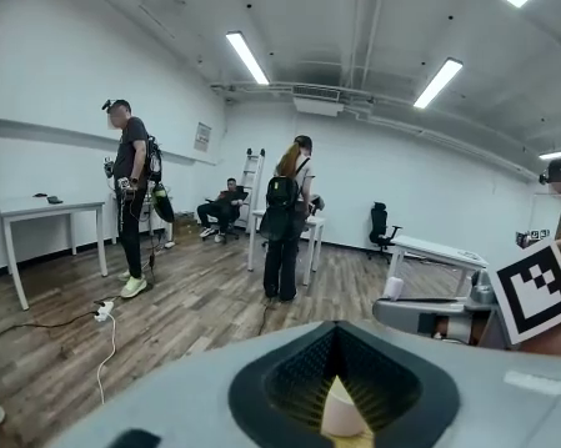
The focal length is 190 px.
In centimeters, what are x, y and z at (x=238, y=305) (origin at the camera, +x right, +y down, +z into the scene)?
(-39.1, 70.0, 160.9)

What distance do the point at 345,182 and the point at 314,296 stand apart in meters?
2.607

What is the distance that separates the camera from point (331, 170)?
3719mm

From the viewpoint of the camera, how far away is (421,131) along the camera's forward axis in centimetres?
269.9

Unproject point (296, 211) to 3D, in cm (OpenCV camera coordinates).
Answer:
(13.5, -10.7, 161.2)

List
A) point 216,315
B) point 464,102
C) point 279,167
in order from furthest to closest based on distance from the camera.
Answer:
1. point 464,102
2. point 279,167
3. point 216,315

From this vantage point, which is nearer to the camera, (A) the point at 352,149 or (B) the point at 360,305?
(B) the point at 360,305

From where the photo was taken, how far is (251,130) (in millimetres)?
4159

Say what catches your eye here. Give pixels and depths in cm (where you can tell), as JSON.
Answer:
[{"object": "white desk", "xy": [53, 211]}, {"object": "cup", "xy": [342, 411]}, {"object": "backpack", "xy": [287, 222], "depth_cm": 159.4}, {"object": "person", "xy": [130, 185]}, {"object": "office chair", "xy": [377, 225], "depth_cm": 336.2}]

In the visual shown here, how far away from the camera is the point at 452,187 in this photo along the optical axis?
9.646 feet

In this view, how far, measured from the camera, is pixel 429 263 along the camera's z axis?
310.2 centimetres

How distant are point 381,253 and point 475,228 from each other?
2375 millimetres

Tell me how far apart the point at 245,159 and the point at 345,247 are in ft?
9.658

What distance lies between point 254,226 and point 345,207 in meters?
2.186

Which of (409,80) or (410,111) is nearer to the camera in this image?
(409,80)

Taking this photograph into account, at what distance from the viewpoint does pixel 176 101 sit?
9.707 ft

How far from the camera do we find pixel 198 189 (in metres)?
4.120

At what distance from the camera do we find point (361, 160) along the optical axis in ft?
11.550
